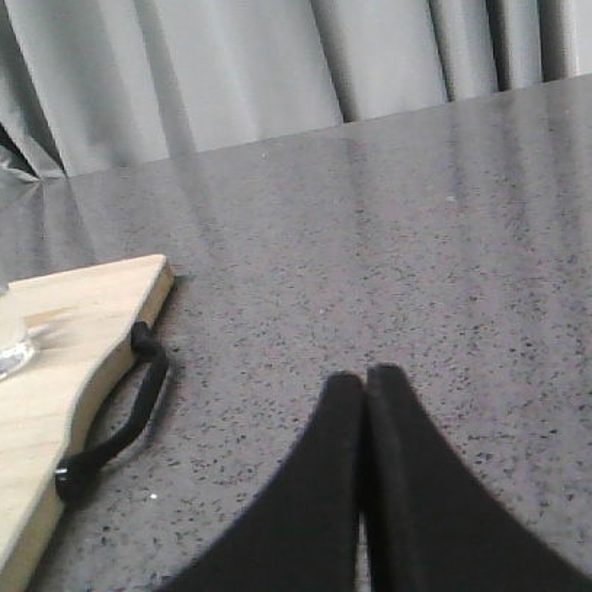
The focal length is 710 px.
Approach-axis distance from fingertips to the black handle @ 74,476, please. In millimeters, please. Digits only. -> 109
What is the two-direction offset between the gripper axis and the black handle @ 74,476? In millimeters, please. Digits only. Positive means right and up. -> [-103, -100]
